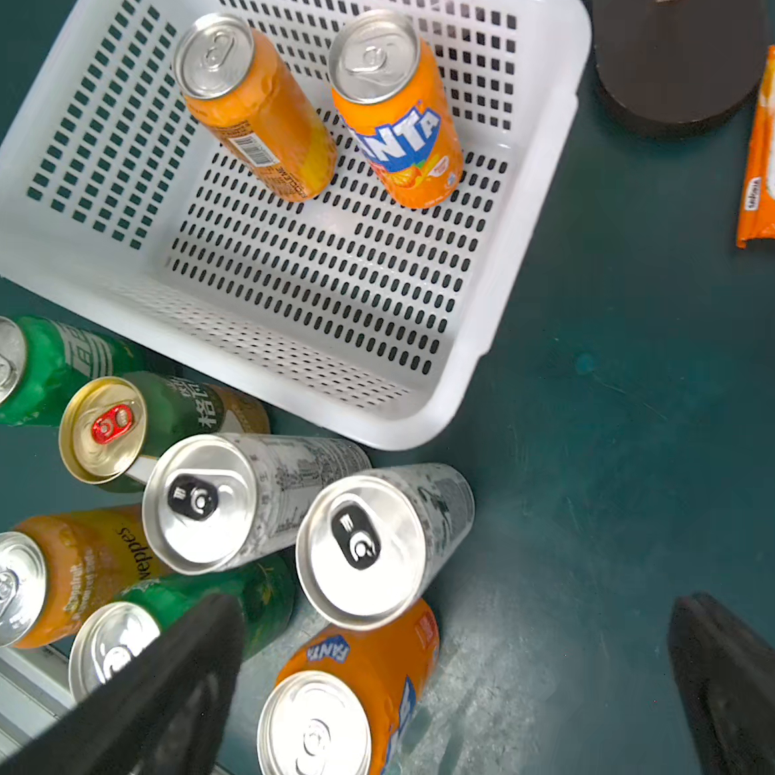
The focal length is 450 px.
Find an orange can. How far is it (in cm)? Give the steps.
Position in the image: (382, 66)
Edges: (347, 125), (445, 95)
Apparent size = √((445 − 347)² + (125 − 95)²) = 102 px
Real size ≈ 6.1 cm
Distance from the camera = focal length × real size / apparent size = 450 × 6.1 / 102 = 26.9 cm
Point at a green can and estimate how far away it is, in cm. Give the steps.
Position in the image: (18, 363)
Edges: (44, 425), (47, 319)
Apparent size = √((47 − 44)² + (425 − 319)²) = 106 px
Real size ≈ 6.2 cm
Distance from the camera = focal length × real size / apparent size = 450 × 6.2 / 106 = 26.3 cm
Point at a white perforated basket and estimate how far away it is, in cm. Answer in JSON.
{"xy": [333, 302], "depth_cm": 36.2}
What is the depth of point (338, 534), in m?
0.18
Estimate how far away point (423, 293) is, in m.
0.35
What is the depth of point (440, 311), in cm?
34.7
